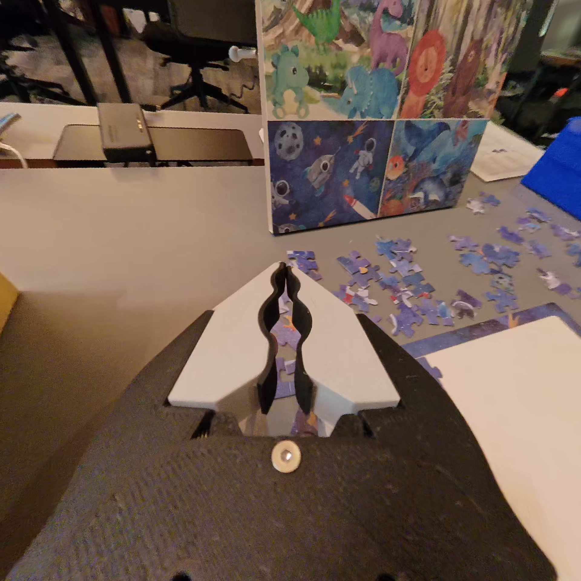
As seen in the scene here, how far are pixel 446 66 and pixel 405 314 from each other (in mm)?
268

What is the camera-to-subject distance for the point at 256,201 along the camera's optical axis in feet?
1.048

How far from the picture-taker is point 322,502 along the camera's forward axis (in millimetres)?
44

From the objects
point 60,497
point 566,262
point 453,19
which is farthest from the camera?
point 566,262

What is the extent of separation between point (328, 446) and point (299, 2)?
0.292m

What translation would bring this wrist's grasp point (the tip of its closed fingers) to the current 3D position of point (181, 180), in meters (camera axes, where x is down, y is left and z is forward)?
(-0.130, 0.143, 0.167)

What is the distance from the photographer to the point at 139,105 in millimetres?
375

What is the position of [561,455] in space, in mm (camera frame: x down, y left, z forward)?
(129, -212, 191)

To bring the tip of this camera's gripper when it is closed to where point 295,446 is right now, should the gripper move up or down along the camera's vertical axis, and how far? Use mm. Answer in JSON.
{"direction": "down", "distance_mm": 48}

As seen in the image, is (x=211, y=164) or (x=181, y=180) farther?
(x=211, y=164)

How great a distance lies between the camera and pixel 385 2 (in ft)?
0.693

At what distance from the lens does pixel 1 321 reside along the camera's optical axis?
0.184m

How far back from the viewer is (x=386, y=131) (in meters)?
0.271

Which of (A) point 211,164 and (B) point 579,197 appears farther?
(B) point 579,197

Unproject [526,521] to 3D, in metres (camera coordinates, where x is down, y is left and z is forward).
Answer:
(0.155, -0.159, 0.164)

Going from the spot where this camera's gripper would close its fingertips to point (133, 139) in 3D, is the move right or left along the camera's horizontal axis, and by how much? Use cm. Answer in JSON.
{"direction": "left", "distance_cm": 20.6}

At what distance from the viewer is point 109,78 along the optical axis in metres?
2.072

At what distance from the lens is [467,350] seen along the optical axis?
9.20 inches

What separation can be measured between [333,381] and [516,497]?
0.214m

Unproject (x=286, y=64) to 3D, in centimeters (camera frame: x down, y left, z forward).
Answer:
(-19.1, 0.3, 20.7)

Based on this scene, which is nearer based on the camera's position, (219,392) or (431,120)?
(219,392)

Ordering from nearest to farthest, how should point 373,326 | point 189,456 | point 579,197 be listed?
point 189,456, point 373,326, point 579,197

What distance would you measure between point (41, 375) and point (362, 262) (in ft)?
0.970

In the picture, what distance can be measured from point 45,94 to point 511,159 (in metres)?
2.323

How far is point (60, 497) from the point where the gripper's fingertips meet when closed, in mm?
188

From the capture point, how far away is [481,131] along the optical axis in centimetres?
32.0

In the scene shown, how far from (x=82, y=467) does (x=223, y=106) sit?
260.9cm
